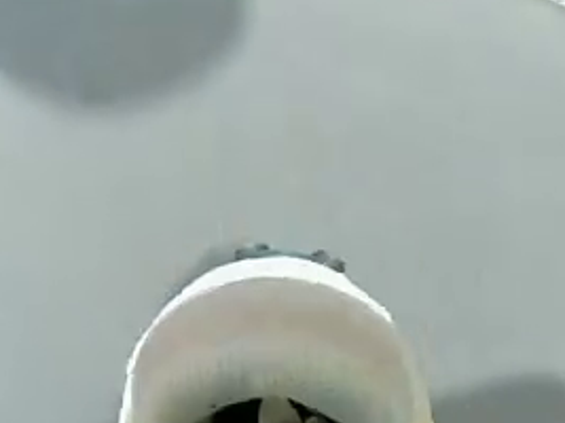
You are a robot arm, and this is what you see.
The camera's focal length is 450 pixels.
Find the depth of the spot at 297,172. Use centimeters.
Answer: Approximately 19.9 cm.
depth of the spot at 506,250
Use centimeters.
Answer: Approximately 18.8 cm.
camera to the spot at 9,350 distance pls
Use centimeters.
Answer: Approximately 16.6 cm.
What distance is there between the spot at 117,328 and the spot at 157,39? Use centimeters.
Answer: Approximately 15.5 cm.
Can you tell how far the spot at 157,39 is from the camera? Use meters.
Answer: Approximately 0.229 m.
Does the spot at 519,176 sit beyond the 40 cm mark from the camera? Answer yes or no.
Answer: No.
